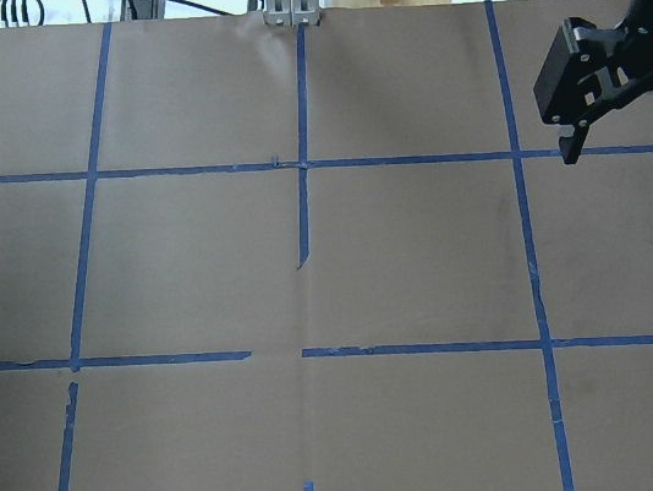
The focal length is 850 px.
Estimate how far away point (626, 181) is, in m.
0.948
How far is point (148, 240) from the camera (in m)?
0.949
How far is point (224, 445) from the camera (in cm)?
84.8
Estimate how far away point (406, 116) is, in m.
1.000
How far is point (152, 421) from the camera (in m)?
0.866
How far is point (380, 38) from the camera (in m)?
1.051
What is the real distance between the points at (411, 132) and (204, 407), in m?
0.406
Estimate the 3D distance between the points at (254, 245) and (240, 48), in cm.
28.5
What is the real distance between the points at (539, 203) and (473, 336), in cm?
18.3
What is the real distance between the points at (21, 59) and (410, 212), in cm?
53.7
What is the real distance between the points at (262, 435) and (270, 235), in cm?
23.5
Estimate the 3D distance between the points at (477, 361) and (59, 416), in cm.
42.8
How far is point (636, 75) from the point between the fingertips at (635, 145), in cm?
8.5
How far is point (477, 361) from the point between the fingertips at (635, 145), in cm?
33.1
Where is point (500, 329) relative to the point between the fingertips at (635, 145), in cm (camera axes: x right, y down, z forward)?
-1.2, 11.0, 31.3
